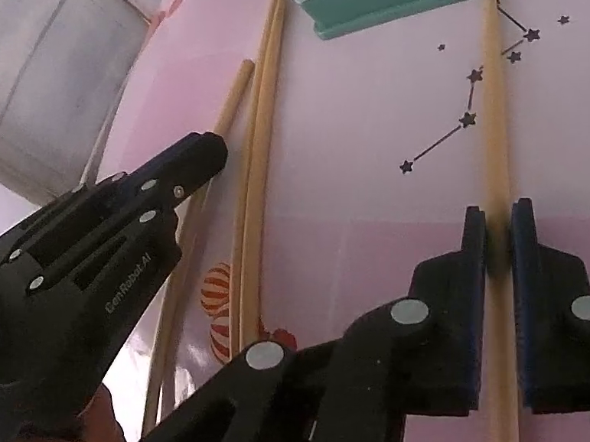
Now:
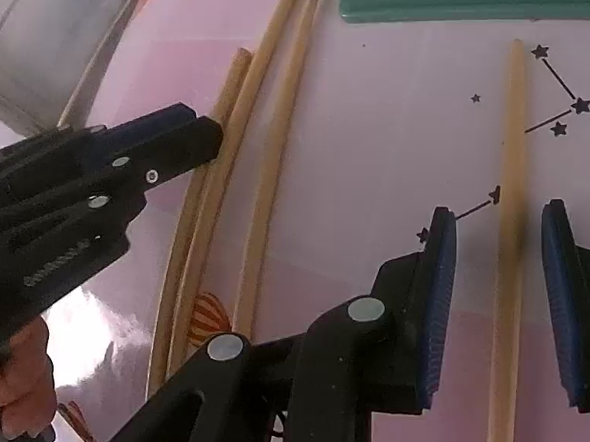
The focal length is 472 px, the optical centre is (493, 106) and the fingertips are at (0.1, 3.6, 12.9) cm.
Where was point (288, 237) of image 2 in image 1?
[288, 227]
